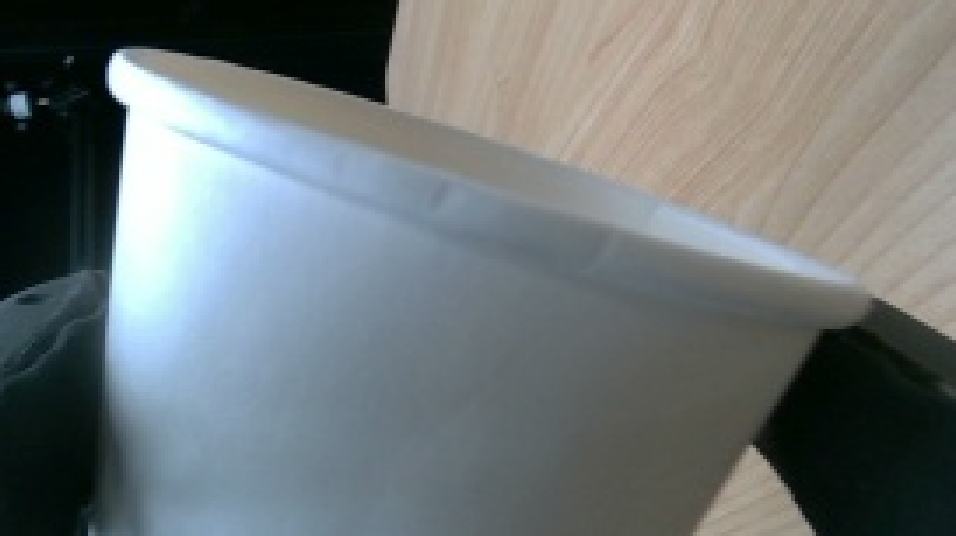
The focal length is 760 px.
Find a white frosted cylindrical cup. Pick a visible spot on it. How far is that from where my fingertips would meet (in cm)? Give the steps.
Where the fingertips would meet: pixel (429, 313), depth ≈ 11.2 cm
White frosted cylindrical cup: pixel (456, 352), depth ≈ 5.8 cm
Ahead = object depth − fingertip depth = 5.8 − 11.2 = -5.4 cm
Right of the fingertips ≈ -0.2 cm
Down from the fingertips ≈ 0.0 cm
Total distance = √(ahead² + right² + down²) = √((-5.4)² + (-0.2)² + 0.0²) = 5.4 cm
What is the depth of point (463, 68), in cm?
44.1
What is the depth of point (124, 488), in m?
0.08
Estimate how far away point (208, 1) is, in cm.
139.2
